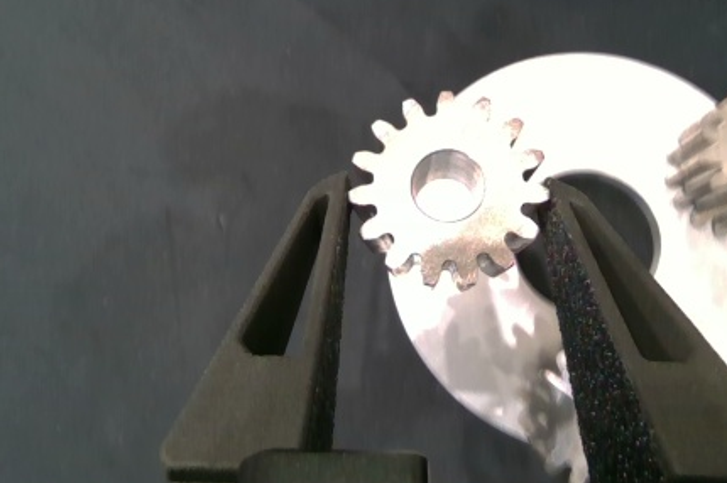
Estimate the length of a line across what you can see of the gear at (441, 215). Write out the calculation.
Actual size ≈ 3.7 cm
Edge pixels: (427, 284), (465, 109)
Apparent size = √((465 − 427)² + (284 − 109)²) = 179 px
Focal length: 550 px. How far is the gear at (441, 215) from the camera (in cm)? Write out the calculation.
Depth = focal length × actual size / apparent size = 550 × 3.7 / 179 = 11.4 cm
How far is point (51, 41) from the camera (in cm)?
22.6
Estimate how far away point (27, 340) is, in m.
0.202
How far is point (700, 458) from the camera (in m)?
0.064
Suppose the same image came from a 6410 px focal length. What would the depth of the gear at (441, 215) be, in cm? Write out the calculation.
Depth = focal length × actual size / apparent size = 6410 × 3.7 / 179 = 132.5 cm
